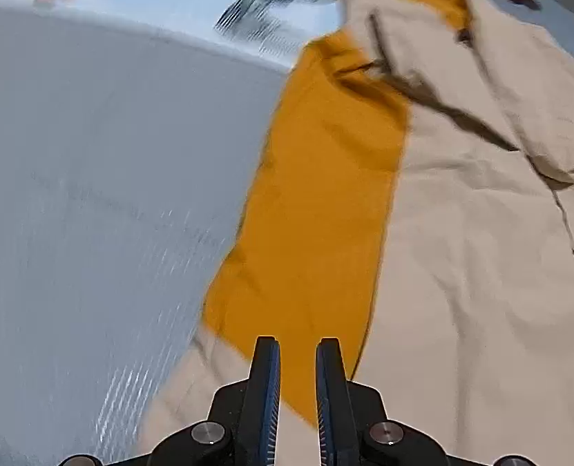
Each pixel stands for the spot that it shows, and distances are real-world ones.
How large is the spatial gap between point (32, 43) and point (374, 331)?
0.398 m

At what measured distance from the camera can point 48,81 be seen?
311 mm

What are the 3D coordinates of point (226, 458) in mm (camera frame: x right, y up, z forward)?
(-12, -44, 74)

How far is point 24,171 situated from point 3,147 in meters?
0.035

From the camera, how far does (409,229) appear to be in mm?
303

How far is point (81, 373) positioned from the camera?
20.9cm

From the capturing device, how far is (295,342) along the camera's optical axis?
9.36 inches

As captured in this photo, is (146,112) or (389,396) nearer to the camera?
(389,396)

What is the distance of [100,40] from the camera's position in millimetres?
351

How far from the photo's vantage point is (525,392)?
0.245 meters

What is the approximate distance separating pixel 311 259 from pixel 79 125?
20.5cm

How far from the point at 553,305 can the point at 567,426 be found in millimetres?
97

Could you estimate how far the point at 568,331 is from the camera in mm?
275

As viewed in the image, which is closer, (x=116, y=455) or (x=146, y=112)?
(x=116, y=455)

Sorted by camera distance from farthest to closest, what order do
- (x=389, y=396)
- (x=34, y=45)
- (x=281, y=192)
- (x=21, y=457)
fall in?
(x=34, y=45) > (x=281, y=192) > (x=389, y=396) > (x=21, y=457)

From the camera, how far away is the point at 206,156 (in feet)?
1.012

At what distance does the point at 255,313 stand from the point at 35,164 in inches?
7.61

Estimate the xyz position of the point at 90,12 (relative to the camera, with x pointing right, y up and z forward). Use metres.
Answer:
(-0.210, 0.234, 0.372)

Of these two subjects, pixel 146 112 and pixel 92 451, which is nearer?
pixel 92 451

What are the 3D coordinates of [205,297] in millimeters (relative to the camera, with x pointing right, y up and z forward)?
(-49, -39, 251)

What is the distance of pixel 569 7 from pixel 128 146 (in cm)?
125.1

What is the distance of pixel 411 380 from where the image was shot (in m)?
0.242

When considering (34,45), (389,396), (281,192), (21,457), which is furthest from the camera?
(34,45)
